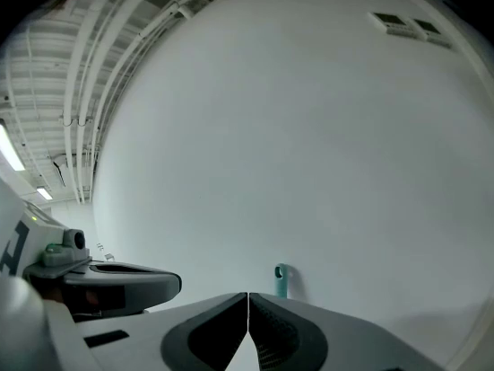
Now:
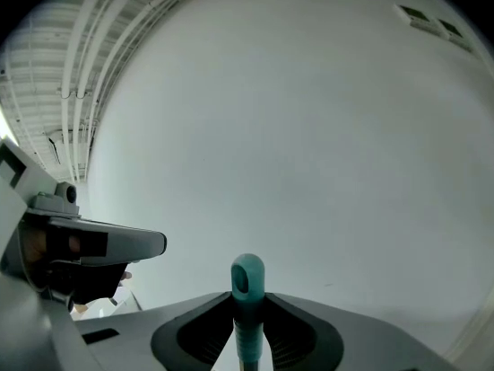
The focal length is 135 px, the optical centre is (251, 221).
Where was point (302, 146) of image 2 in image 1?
[287, 186]
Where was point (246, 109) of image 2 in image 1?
[235, 150]
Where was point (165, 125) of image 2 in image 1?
[163, 160]
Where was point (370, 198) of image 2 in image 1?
[353, 230]
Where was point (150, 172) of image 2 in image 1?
[153, 203]
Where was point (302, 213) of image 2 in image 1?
[291, 246]
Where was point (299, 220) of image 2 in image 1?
[288, 252]
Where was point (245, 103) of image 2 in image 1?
[233, 144]
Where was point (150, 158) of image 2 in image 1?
[152, 190]
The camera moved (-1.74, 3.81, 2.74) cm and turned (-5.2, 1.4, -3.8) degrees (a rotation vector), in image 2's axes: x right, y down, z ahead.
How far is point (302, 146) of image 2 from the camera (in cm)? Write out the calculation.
Same point in image 1: (287, 186)
Lens distortion: too large to triangulate
Estimated depth ≈ 17.3 cm
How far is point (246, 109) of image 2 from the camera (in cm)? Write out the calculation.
Same point in image 1: (235, 150)
Lens distortion: too large to triangulate
Estimated depth ≈ 19.6 cm
